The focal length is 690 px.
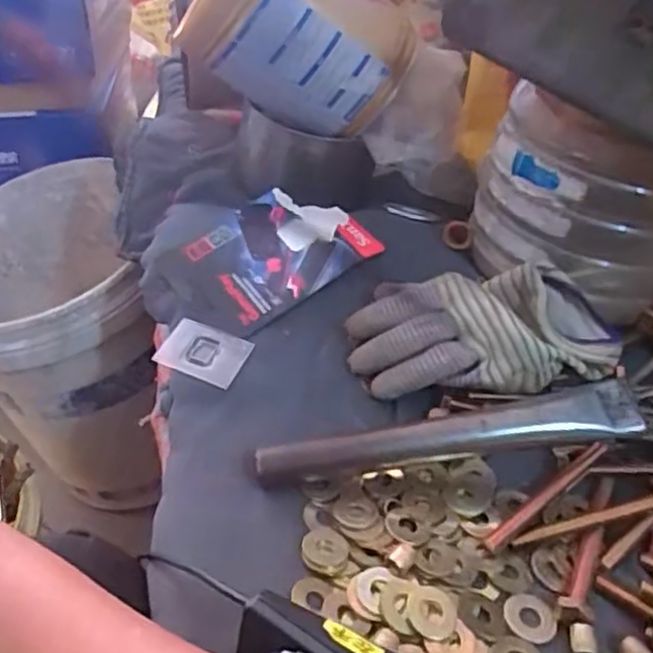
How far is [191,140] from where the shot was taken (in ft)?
2.34

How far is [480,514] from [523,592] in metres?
0.05

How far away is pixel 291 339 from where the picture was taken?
19.57 inches

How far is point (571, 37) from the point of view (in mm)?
426

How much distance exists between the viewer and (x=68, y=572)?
30.5cm

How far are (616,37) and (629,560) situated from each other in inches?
11.68

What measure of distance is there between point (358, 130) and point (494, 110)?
0.558 feet

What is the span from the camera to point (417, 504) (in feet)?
1.36

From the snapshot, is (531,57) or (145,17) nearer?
(531,57)

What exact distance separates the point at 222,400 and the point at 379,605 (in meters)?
0.16

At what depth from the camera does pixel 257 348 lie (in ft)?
1.61

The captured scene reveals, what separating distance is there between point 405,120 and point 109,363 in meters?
0.41

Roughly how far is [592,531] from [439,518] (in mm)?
81

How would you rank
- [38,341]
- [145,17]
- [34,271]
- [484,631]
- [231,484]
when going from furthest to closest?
[145,17], [34,271], [38,341], [231,484], [484,631]

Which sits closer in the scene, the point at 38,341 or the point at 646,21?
the point at 646,21

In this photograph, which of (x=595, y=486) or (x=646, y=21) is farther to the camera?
(x=595, y=486)

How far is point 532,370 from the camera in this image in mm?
458

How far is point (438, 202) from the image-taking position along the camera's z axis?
60.8 centimetres

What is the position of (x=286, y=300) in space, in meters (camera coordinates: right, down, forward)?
(-0.031, -0.020, 0.512)

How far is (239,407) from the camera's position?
457mm

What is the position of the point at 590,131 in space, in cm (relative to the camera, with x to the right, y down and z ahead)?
(17.2, -12.8, 45.7)

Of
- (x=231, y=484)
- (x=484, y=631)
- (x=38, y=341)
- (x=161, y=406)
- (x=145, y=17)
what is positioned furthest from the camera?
(x=145, y=17)

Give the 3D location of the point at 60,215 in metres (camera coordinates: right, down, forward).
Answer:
(-0.372, -0.154, 0.922)
